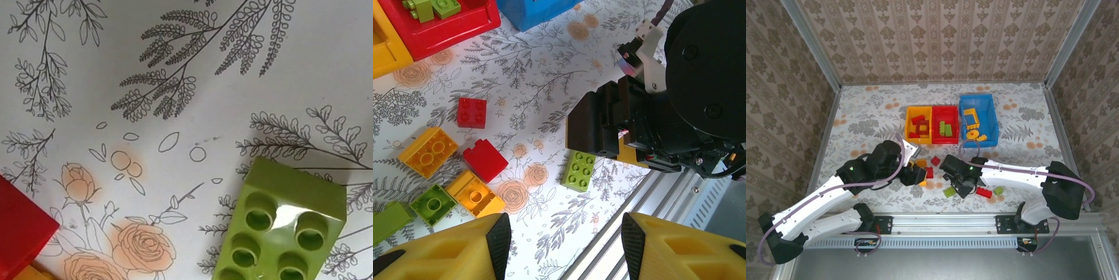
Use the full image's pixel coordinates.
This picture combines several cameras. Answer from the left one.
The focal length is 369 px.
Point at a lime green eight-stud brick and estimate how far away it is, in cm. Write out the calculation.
Pixel: (275, 252)
Opposite edges: (226, 236), (319, 272)
Size in the image = sqrt((319 - 226)^2 + (272 - 236)^2) = 100 px
Actual size ≈ 3.0 cm
Distance = focal length * actual size / size in the image = 369 * 3.0 / 100 = 11.1 cm
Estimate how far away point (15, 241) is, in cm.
15.1
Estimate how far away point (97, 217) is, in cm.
15.9
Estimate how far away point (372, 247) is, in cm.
12.7
